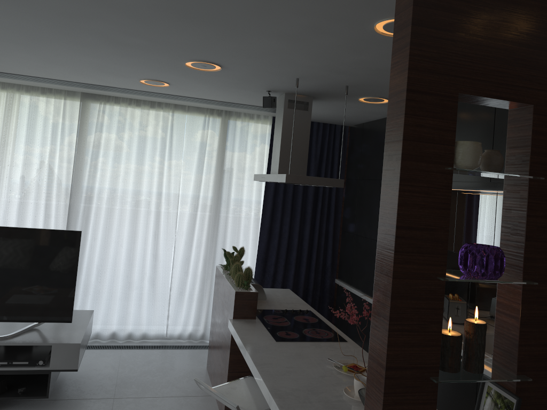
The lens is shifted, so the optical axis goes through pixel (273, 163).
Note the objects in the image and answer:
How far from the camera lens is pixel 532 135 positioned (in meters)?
1.49

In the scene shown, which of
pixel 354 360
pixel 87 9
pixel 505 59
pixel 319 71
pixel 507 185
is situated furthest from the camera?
pixel 319 71

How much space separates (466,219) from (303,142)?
62.4 inches

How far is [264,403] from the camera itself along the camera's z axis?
245cm

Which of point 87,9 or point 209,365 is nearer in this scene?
point 87,9

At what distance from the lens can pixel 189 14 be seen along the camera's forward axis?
7.44ft

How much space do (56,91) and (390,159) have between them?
14.3 feet

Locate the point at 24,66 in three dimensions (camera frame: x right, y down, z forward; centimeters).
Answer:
(-203, -78, 383)

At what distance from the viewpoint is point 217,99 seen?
178 inches

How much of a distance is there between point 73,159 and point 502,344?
4.44 meters

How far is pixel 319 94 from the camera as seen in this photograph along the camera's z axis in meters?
3.88

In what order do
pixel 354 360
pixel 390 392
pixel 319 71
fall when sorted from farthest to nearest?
pixel 319 71 → pixel 354 360 → pixel 390 392

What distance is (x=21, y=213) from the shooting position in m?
4.73

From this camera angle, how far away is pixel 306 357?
2.83 m

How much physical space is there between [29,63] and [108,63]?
75 centimetres

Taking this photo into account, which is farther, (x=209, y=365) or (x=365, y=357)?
(x=209, y=365)

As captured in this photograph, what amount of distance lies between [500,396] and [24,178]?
4.61 meters

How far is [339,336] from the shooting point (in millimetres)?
3289

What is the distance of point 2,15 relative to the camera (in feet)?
8.33

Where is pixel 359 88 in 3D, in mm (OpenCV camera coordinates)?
(648, -556, 3545)

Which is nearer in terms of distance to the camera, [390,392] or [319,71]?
[390,392]

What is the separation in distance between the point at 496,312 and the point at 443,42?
90 cm

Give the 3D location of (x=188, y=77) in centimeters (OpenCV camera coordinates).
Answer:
(-66, -67, 369)
